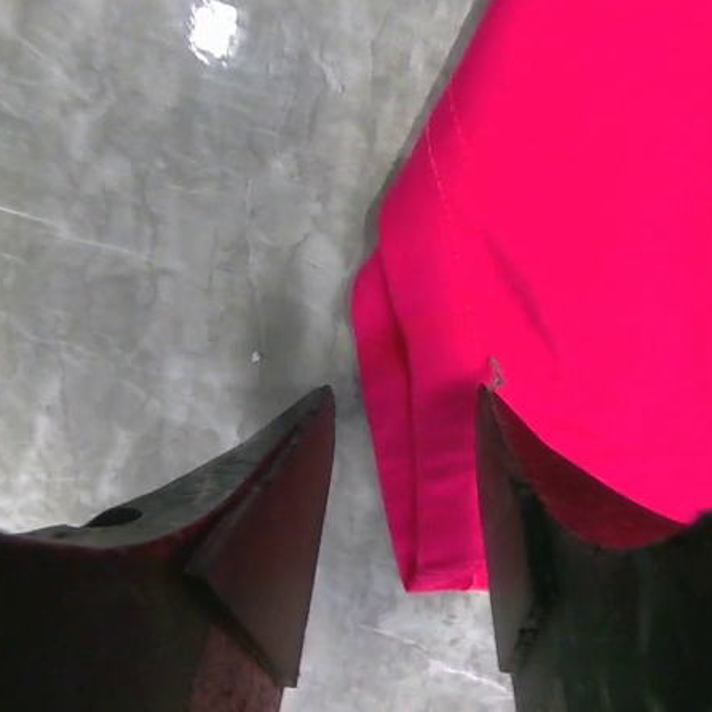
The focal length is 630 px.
The gap between the jaw tips and the crimson cloth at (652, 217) is about 72 mm.
